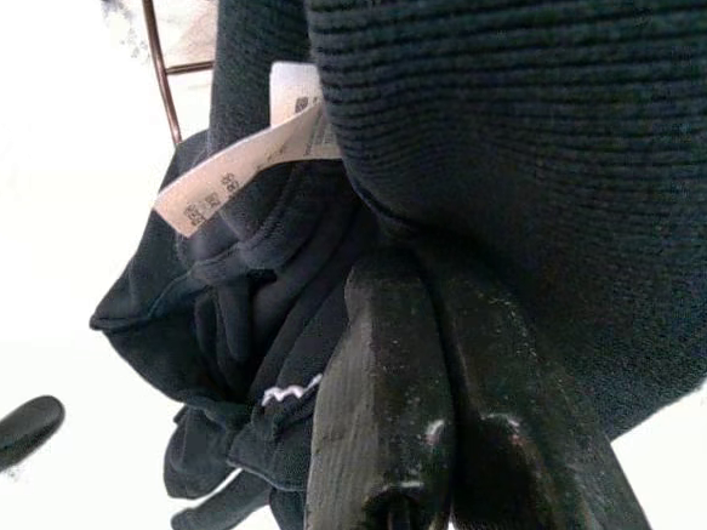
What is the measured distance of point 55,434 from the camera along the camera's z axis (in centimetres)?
75.7

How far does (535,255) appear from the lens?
0.262 ft

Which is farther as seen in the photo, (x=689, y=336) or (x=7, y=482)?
(x=7, y=482)

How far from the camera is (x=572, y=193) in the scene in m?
0.065

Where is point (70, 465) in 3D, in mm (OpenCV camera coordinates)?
(-431, 305, 743)

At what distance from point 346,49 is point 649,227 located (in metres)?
0.045

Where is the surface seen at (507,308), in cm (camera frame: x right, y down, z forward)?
(2.1, 0.6, 6.6)

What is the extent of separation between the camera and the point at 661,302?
7.6 cm

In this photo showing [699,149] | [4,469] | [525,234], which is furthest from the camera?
[4,469]

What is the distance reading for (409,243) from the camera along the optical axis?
0.087 m

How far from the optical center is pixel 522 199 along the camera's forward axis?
7.1cm

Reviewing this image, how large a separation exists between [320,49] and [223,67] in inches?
1.01

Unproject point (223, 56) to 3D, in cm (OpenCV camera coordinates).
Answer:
(-2.1, -3.4, 7.9)

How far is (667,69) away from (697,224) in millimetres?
21

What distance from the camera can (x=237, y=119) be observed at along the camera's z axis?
84 mm

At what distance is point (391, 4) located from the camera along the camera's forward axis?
0.056m

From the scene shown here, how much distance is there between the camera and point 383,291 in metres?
0.070

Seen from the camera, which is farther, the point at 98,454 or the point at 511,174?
the point at 98,454

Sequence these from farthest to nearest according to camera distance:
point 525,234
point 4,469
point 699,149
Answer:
point 4,469 > point 525,234 > point 699,149

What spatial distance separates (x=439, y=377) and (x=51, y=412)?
0.882 meters

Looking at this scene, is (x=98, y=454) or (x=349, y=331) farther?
(x=98, y=454)

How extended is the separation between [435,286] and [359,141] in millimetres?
24

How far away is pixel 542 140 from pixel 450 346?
2.8 centimetres
